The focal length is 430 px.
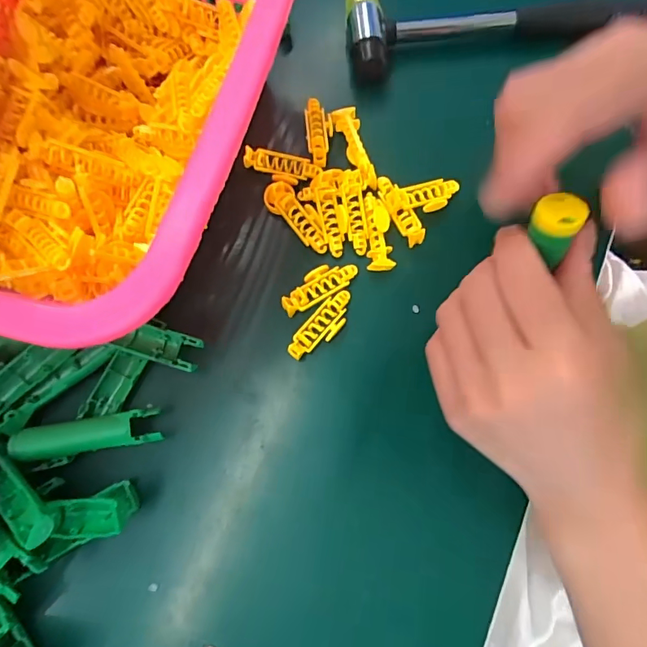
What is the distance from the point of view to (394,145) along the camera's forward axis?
1.047ft

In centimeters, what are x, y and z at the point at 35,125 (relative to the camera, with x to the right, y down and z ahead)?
(-14.8, -10.2, 22.2)

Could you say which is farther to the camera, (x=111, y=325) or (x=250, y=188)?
(x=250, y=188)

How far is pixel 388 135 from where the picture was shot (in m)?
0.316

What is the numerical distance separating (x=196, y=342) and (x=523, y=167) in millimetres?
178

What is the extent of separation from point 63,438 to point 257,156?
19.6cm

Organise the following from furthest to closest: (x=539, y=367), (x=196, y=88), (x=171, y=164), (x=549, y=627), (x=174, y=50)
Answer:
(x=549, y=627), (x=174, y=50), (x=196, y=88), (x=171, y=164), (x=539, y=367)

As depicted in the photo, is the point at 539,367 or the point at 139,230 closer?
the point at 539,367

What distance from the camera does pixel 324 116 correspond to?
11.15 inches

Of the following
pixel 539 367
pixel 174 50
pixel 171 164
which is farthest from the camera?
pixel 174 50

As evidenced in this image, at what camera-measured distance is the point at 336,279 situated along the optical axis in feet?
0.847

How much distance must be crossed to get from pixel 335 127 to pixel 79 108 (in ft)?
0.509

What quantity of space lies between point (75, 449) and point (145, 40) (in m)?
0.247

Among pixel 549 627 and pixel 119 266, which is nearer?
pixel 119 266

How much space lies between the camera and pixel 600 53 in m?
0.168

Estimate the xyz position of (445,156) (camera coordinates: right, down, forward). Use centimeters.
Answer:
(8.7, -12.0, 31.0)

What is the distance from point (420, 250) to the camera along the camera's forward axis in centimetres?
26.8

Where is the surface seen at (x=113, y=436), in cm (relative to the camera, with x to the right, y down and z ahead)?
(-11.0, 5.9, 22.7)

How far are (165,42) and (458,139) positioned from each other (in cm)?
20.3

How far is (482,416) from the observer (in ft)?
0.586

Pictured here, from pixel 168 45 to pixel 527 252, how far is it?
251mm

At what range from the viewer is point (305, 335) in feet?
0.812

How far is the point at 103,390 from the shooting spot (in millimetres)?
246
